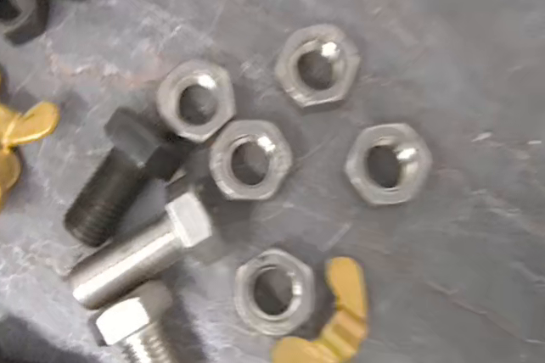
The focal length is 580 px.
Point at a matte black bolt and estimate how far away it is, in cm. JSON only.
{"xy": [146, 156], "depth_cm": 17.3}
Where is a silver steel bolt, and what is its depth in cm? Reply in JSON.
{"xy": [129, 322], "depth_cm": 17.0}
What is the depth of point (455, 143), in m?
0.19
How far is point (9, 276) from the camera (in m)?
0.20
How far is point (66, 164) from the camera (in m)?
0.20
